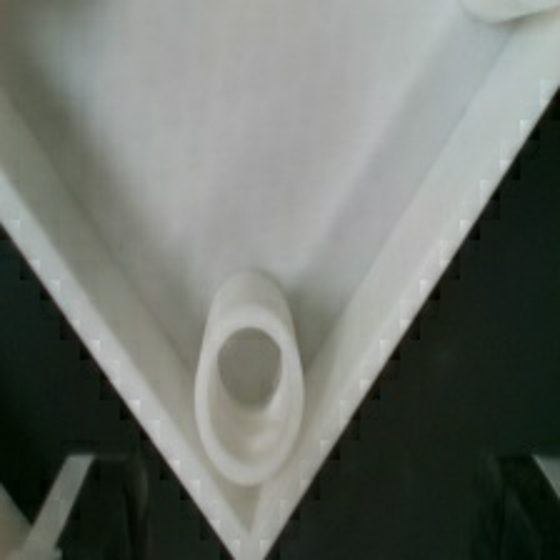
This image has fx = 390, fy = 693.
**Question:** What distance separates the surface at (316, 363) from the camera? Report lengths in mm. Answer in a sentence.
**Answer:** The surface at (316, 363) lies at roughly 146 mm from the camera.

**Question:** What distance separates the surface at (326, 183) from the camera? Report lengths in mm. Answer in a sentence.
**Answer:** The surface at (326, 183) lies at roughly 140 mm from the camera.

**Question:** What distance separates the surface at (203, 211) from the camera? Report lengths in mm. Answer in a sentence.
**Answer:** The surface at (203, 211) lies at roughly 138 mm from the camera.

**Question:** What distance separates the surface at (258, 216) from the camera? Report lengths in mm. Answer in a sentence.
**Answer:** The surface at (258, 216) lies at roughly 139 mm from the camera.

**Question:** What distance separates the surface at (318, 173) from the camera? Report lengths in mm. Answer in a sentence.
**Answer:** The surface at (318, 173) lies at roughly 139 mm from the camera.

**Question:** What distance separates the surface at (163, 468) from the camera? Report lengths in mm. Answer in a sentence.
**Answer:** The surface at (163, 468) lies at roughly 150 mm from the camera.

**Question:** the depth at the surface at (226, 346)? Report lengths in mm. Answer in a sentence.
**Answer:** The estimated depth of the surface at (226, 346) from the camera is 144 mm.

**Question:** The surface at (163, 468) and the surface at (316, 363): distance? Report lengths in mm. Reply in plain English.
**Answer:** Straight-line distance, the surface at (163, 468) to the surface at (316, 363): 62 mm.

